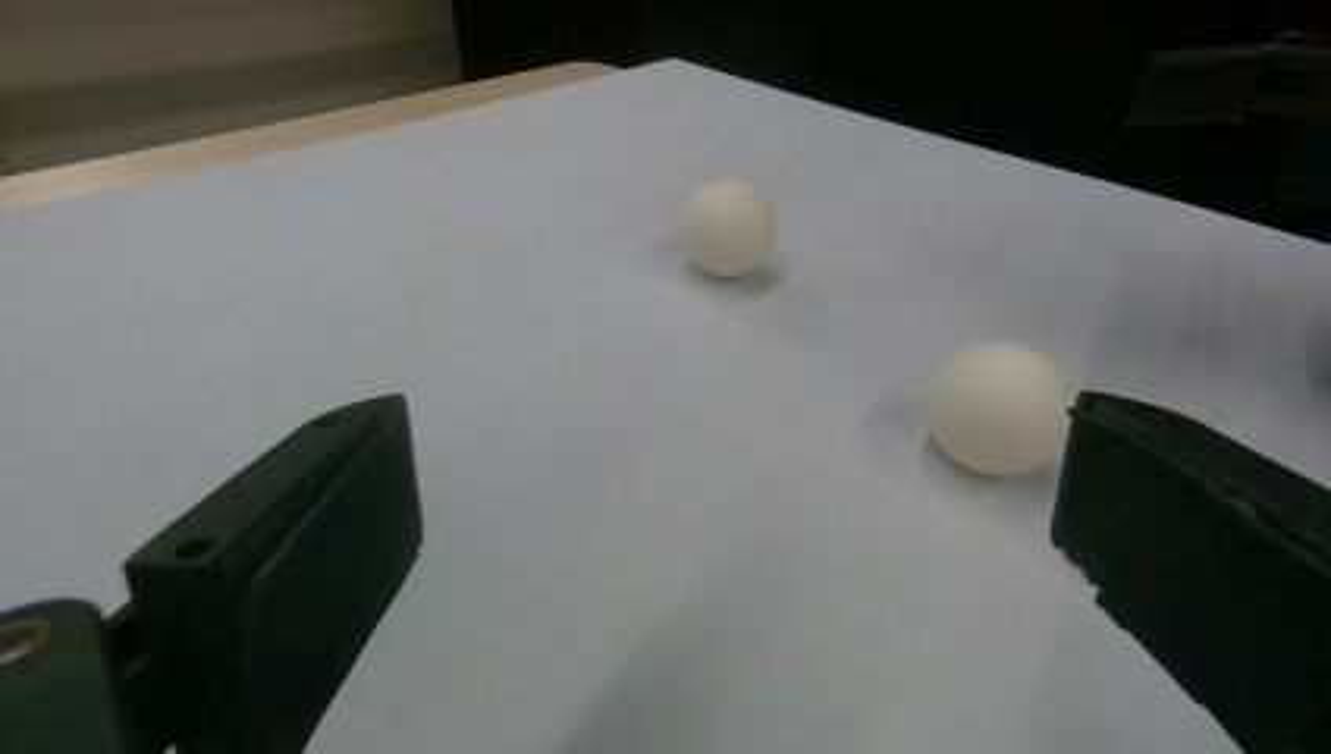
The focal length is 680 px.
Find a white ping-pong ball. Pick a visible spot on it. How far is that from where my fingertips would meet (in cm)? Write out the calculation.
Where the fingertips would meet: pixel (724, 422), depth: about 11.4 cm
White ping-pong ball: pixel (999, 397), depth: about 18.9 cm
Forward = object depth - fingertip depth = 18.9 - 11.4 = 7.5 cm
Right of the fingertips: about 8.3 cm
Down from the fingertips: about -0.2 cm
Distance = sqrt(forward^2 + right^2 + down^2) = sqrt(7.5^2 + 8.3^2 + (-0.2)^2) = 11.2 cm
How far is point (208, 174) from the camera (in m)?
0.330
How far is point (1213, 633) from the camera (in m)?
0.063
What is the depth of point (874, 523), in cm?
19.3
